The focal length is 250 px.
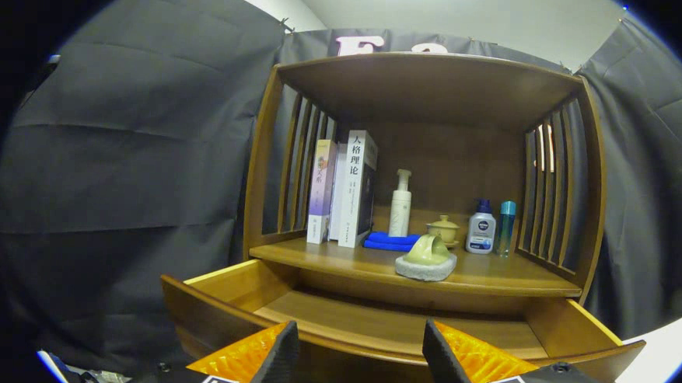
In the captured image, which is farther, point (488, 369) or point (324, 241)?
point (324, 241)

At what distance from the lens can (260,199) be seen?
16.85 inches

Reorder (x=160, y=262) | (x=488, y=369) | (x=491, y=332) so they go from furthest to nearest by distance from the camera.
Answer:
1. (x=160, y=262)
2. (x=491, y=332)
3. (x=488, y=369)

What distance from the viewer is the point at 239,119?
981 mm

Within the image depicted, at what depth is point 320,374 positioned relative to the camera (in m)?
0.157

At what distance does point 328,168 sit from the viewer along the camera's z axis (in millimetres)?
531

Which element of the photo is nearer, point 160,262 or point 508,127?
point 508,127

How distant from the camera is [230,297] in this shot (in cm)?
33.6

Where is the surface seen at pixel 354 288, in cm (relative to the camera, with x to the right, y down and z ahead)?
(2.5, 22.3, 47.7)

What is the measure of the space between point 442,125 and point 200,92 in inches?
35.99

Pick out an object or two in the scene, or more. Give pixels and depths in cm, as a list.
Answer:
- wooden cabinet [423,92]: 47.9 cm
- slim teal bottle [506,227]: 49.0 cm
- white pump bottle [400,204]: 57.1 cm
- folded blue cloth [387,239]: 51.0 cm
- small lidded yellowish pot [444,230]: 53.8 cm
- countertop [361,262]: 38.5 cm

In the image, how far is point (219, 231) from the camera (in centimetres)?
88.0

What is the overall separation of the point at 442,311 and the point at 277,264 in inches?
13.06

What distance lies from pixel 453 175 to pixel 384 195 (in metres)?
0.200

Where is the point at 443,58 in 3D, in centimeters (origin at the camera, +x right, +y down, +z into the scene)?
(15.5, -25.8, 33.9)

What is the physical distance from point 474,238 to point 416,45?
125.6 cm

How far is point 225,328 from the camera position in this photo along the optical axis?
0.195 meters

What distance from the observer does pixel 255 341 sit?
0.103 metres
